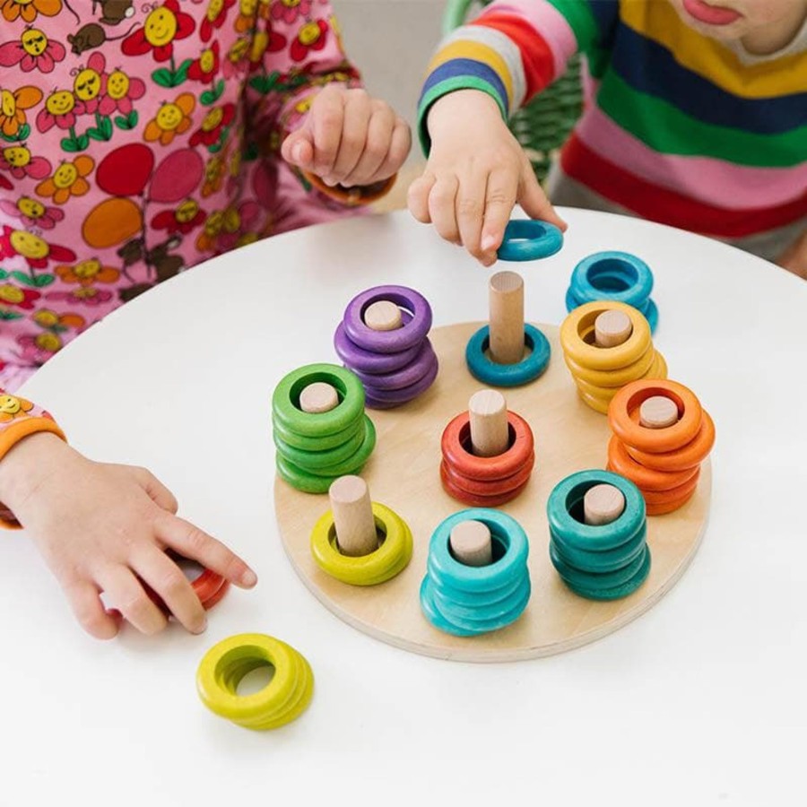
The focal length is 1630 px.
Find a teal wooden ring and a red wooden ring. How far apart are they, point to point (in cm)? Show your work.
Teal wooden ring: at (590, 533), depth ~ 72.4 cm
Red wooden ring: at (486, 464), depth ~ 77.5 cm
Gap in the image plane ~ 5.2 cm
Depth gap = 77.5 - 72.4 = 5.1 cm
Distance = sqrt(gap in the image plane**2 + depth gap**2) = sqrt(5.2**2 + 5.1**2) = 7.3 cm
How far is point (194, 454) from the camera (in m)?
0.846
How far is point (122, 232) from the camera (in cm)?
103.0
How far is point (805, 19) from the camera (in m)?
0.991
